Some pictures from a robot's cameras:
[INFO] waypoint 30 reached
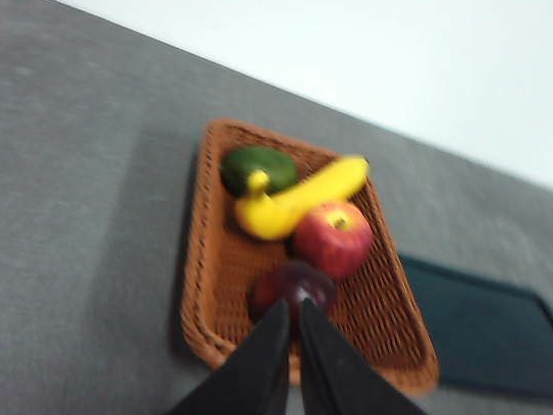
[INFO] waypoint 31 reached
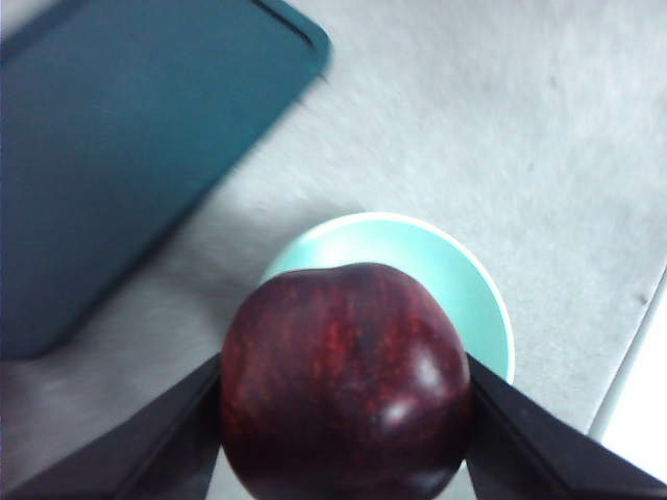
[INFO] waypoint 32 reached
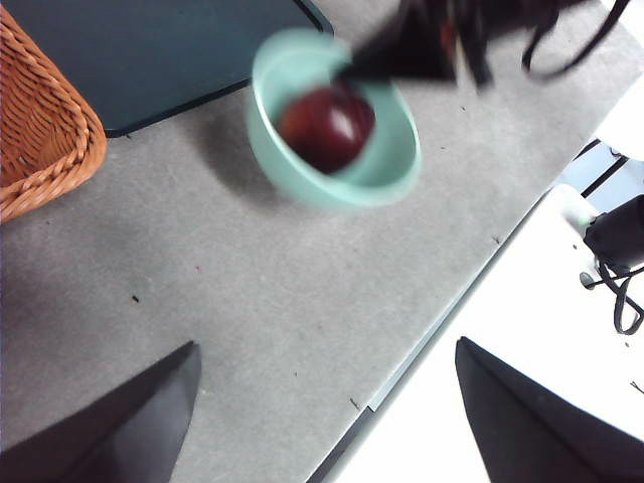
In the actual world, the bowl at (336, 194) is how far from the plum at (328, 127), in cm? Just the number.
4.7

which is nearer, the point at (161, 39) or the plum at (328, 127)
plum at (328, 127)

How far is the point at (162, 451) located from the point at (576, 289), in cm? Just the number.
44.5

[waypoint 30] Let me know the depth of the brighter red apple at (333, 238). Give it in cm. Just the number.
39.6

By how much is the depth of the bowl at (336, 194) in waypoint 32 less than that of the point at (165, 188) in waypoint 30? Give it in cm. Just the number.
16.8

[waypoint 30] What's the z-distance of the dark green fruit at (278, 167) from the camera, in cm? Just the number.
46.3

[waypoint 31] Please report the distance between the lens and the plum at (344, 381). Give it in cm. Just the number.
9.4

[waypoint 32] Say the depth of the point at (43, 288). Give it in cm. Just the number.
26.8

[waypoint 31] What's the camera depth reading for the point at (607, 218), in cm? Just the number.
31.3

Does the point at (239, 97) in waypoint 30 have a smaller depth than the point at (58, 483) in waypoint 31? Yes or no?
no

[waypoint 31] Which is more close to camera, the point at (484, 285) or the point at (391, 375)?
point at (391, 375)

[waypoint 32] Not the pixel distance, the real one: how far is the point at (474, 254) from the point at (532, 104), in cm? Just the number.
26.2

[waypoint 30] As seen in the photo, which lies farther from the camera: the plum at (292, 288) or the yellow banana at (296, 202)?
yellow banana

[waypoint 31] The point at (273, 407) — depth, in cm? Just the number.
9.6

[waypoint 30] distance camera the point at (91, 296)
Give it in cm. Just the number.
34.5

